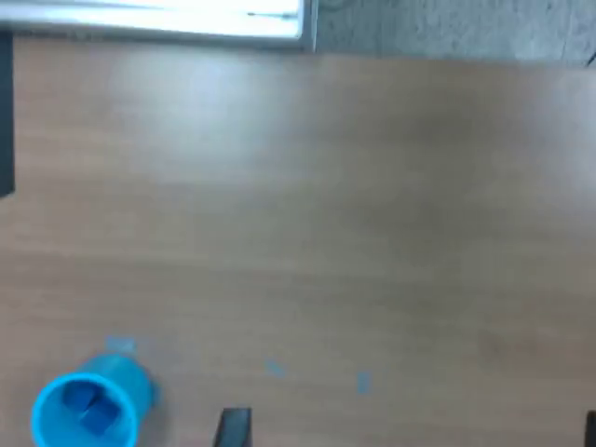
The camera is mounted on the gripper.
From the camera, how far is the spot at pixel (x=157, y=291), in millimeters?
581

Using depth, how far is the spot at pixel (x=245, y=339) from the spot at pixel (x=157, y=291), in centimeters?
10.2

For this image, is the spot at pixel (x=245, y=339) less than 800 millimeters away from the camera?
Yes.

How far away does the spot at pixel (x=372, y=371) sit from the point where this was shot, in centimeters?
58.4

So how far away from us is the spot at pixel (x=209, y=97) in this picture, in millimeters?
548

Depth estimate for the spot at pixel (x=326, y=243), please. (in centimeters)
56.6

